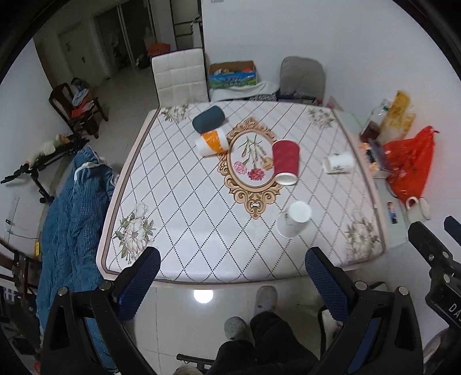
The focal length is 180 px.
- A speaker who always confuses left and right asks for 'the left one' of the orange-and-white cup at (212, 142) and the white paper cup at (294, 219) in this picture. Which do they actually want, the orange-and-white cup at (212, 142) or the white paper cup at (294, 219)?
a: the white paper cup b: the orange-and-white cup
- a
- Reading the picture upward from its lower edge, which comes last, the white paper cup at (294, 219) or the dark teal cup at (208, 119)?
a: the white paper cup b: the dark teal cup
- b
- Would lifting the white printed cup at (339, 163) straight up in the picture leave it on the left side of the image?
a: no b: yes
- a
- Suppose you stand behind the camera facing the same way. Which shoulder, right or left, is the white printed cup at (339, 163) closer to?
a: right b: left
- a
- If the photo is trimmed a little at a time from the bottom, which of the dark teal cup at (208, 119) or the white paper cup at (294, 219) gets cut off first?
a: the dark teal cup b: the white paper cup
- b
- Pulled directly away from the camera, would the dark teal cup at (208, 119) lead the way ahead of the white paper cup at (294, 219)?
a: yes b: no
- a
